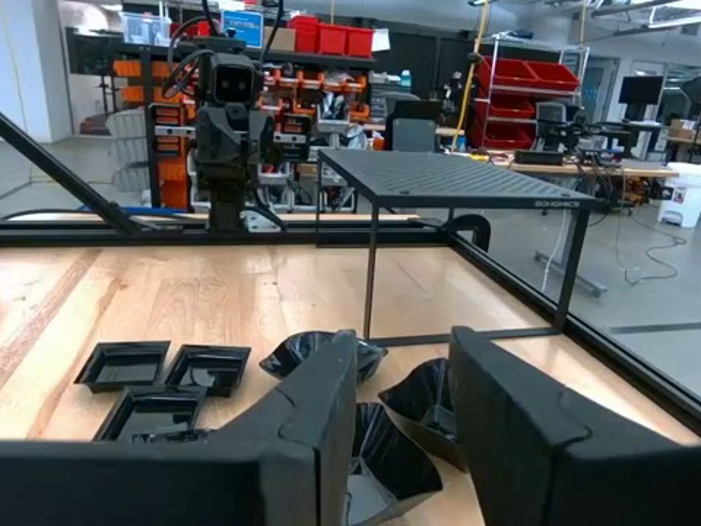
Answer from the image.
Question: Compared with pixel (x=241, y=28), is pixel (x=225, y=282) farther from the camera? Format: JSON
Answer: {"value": false}

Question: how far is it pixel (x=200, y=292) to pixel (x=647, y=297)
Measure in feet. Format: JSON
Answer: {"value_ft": 9.8}

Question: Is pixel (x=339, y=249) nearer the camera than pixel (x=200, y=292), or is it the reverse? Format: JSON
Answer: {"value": "pixel (x=200, y=292)"}

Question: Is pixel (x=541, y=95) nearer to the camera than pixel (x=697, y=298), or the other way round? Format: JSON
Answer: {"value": "pixel (x=697, y=298)"}

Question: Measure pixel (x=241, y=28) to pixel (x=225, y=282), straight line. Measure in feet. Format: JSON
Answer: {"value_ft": 6.4}

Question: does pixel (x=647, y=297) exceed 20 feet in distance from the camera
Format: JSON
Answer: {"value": false}

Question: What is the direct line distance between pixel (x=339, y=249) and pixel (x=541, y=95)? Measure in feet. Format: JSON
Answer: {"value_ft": 10.7}

